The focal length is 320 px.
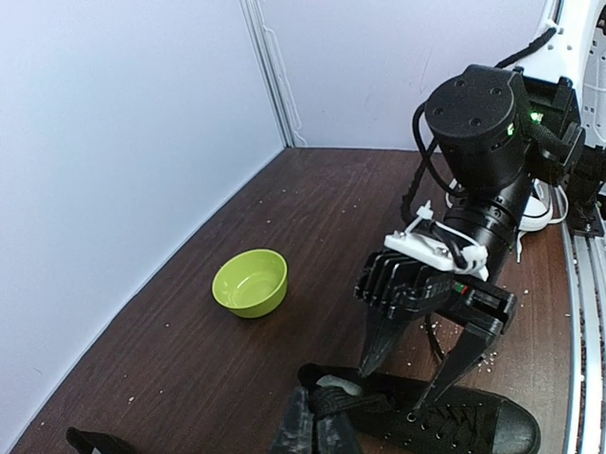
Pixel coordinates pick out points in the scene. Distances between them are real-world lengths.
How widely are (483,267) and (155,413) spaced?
42.1 centimetres

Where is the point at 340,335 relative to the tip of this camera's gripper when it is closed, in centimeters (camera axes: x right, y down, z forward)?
(3.6, 7.3, 30.2)

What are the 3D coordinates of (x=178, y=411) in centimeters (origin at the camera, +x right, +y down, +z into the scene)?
(-17.4, 22.9, 34.9)

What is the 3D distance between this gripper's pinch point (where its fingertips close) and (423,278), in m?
0.072

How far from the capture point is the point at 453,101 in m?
0.168

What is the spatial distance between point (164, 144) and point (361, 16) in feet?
1.755

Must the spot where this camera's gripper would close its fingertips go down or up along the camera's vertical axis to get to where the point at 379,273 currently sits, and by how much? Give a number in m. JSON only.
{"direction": "up", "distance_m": 0.036}

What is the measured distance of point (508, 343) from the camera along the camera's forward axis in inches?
12.57

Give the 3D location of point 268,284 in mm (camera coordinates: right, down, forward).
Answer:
(-65, 72, 477)

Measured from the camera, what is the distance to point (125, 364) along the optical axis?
424 millimetres

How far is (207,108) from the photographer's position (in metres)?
0.679

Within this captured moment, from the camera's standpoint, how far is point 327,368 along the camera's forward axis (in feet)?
0.995

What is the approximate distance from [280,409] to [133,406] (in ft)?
0.738

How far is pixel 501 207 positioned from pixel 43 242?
61.4 cm

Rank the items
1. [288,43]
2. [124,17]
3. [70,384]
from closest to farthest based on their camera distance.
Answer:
[70,384] < [124,17] < [288,43]

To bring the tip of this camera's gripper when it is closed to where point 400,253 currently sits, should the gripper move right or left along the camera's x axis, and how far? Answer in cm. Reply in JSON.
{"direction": "right", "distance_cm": 4.1}

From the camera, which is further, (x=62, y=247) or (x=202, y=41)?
(x=202, y=41)

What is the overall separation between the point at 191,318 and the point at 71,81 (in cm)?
46.1

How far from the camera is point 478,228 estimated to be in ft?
0.646

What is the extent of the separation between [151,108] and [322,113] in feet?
1.589

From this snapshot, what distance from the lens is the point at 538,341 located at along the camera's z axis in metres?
0.306

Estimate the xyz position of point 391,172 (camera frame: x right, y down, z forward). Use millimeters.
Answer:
(176, -141, 675)

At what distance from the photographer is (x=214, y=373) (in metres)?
0.389

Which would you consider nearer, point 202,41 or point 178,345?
point 178,345

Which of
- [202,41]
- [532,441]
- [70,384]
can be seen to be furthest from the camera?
[202,41]

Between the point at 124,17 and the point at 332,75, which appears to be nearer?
the point at 124,17

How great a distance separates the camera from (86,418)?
35.0 centimetres
